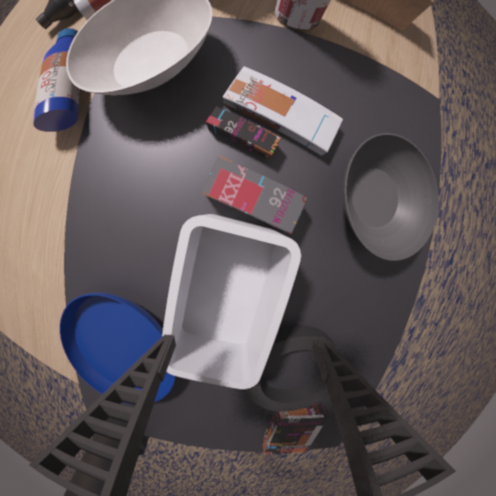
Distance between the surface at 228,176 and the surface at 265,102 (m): 0.078
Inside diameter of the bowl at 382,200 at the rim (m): 0.112
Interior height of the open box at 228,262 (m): 0.060
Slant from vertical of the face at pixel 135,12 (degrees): 28
